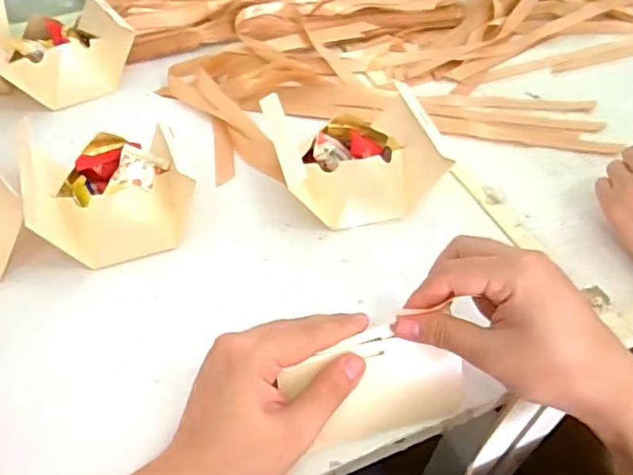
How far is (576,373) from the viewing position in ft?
1.06

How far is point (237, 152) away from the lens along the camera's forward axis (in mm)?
596

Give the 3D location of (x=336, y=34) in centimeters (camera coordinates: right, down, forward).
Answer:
(2.6, -26.3, 74.2)

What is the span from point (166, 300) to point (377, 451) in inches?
8.13

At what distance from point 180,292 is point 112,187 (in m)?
0.11

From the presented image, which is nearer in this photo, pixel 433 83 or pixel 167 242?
pixel 167 242

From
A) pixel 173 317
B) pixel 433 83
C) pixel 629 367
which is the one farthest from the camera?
pixel 433 83

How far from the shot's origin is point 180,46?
2.308 feet

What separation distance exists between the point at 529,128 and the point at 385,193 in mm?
235

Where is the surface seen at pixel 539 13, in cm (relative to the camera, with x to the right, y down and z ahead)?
(30.6, -30.8, 78.6)

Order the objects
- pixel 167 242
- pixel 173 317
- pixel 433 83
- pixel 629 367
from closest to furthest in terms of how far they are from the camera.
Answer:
1. pixel 629 367
2. pixel 173 317
3. pixel 167 242
4. pixel 433 83

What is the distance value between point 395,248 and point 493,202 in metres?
0.12

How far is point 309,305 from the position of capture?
1.567ft

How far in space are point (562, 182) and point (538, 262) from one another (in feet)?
0.93

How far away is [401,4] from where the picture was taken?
779mm

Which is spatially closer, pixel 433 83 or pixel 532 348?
pixel 532 348

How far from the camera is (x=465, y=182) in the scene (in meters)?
0.58

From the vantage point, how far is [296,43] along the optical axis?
0.71 meters

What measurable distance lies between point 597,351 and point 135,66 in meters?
0.58

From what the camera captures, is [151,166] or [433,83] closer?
[151,166]

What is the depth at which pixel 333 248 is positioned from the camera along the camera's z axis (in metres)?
0.51

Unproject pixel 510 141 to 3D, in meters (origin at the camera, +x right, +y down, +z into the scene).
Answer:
(0.221, -0.108, 0.646)

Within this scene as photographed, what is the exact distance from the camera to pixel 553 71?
71.6 centimetres
